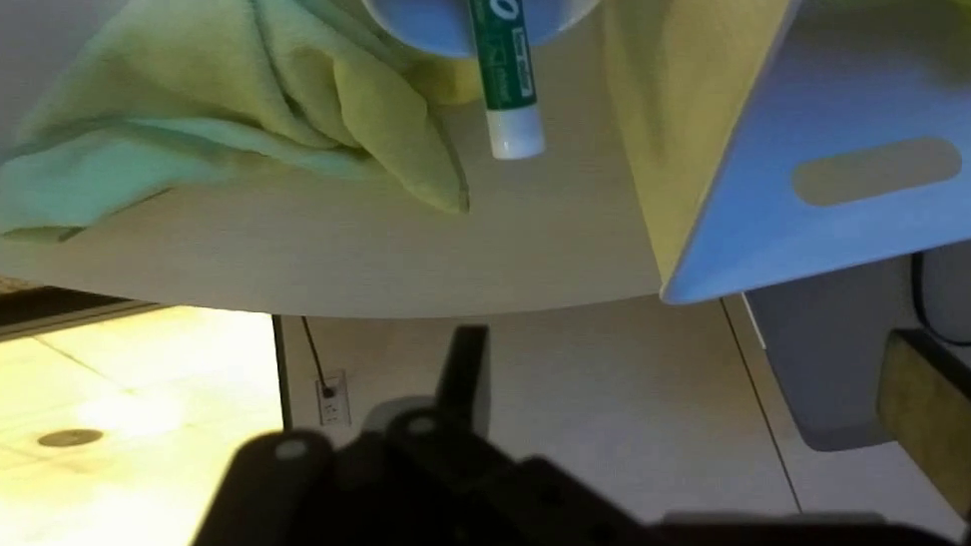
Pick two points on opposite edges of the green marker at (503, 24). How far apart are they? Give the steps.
Actual size ≈ 1.6 cm
Endpoints: (473, 29), (524, 21)
Size in the image = sqrt((524 - 473)^2 + (29 - 21)^2) = 52 px
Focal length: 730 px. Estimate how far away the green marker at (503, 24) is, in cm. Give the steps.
Distance = focal length * actual size / size in the image = 730 * 1.6 / 52 = 22.5 cm
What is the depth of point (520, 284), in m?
0.76
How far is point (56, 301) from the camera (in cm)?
211.5
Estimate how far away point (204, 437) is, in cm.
336.2
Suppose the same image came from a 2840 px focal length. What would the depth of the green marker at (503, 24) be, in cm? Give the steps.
Distance = focal length * actual size / size in the image = 2840 * 1.6 / 52 = 87.4 cm
